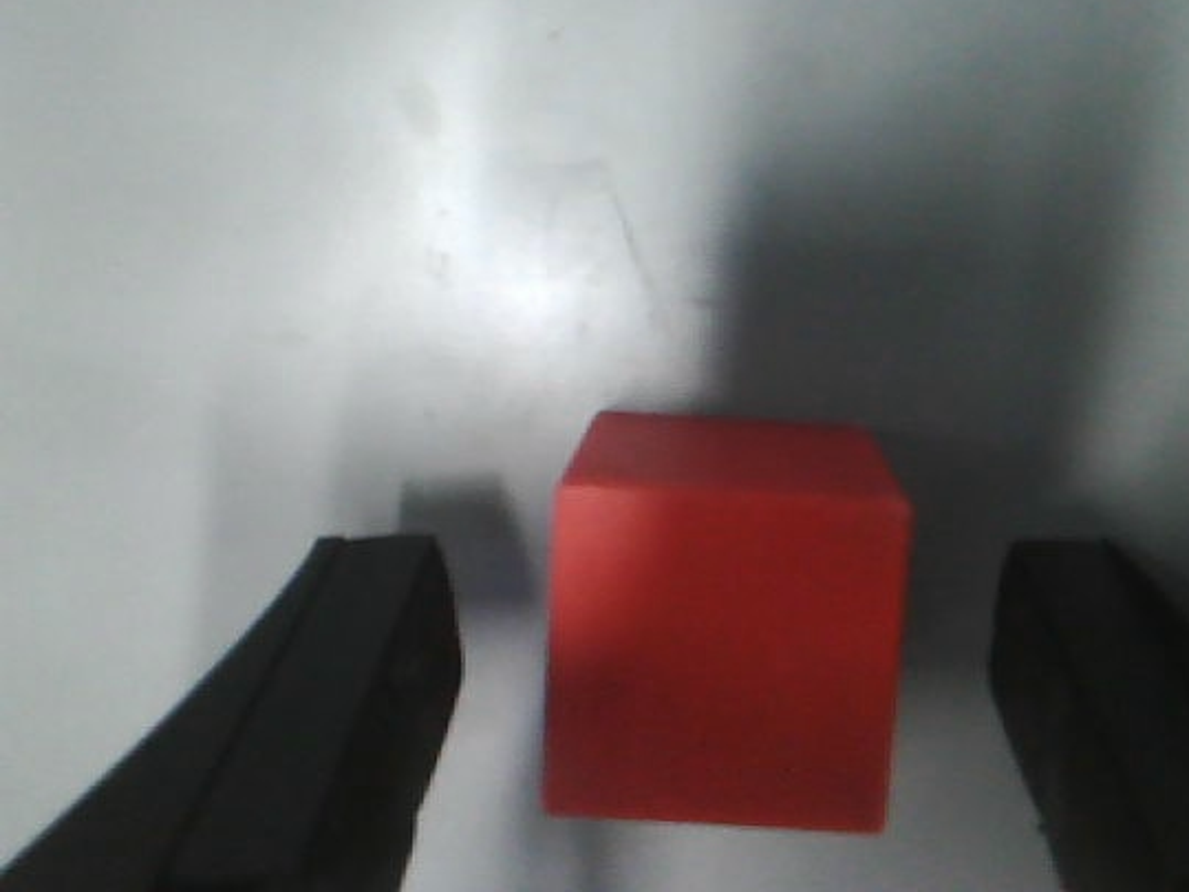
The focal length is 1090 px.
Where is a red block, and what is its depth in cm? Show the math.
Location: (729, 581)
Opposite edges: (714, 821), (738, 420)
Size in pixels = √((738 − 714)² + (821 − 420)²) = 402 px
True size ≈ 4.4 cm
Depth = focal length × true size ÷ size in pixels = 1090 × 4.4 ÷ 402 = 11.9 cm
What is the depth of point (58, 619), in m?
0.146
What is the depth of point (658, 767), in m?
0.112
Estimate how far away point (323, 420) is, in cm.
14.0
